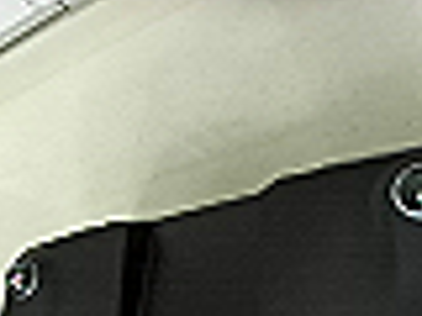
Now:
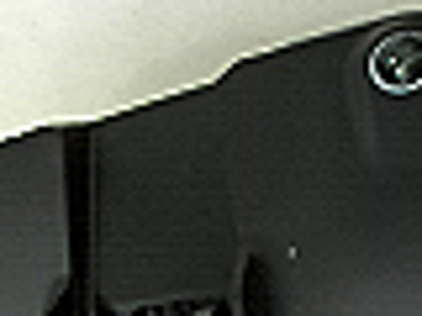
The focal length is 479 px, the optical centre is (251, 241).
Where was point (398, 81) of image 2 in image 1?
[419, 207]
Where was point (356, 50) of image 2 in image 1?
[381, 177]
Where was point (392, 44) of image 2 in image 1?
[413, 175]
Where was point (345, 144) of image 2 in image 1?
[367, 262]
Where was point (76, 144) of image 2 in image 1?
[137, 240]
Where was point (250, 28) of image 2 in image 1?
[310, 142]
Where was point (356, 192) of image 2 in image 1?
[374, 308]
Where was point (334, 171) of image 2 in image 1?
[355, 286]
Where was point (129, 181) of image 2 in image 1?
[178, 276]
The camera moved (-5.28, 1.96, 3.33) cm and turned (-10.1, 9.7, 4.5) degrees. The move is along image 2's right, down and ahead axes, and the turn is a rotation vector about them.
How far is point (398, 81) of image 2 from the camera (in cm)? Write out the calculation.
In image 1: (419, 207)
Lens distortion: small
Corrected for the turn = (419, 207) rotated by (10.1, -9.7, -4.5) degrees = (329, 113)
Disparity in x = 329 − 398 = -69 px
Pixels from centre = 329 − 251 = 78 px
Depth = (focal length × move right − pixels from centre × move ahead) ÷ disparity = (479 × (-5.28) − 78 × 3.33) ÷ (-69) = (-2529.12 − 259.74) ÷ (-69) = -2788.86 ÷ (-69) = 40.4 cm
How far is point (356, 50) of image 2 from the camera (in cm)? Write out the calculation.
In image 1: (381, 177)
Lens distortion: small
Corrected for the turn = (381, 177) rotated by (10.1, -9.7, -4.5) degrees = (292, 84)
Disparity in x = 292 − 356 = -64 px
Pixels from centre = 292 − 251 = 41 px
Depth = (focal length × move right − pixels from centre × move ahead) ÷ disparity = (479 × (-5.28) − 41 × 3.33) ÷ (-64) = (-2529.12 − 136.53) ÷ (-64) = -2665.65 ÷ (-64) = 41.7 cm
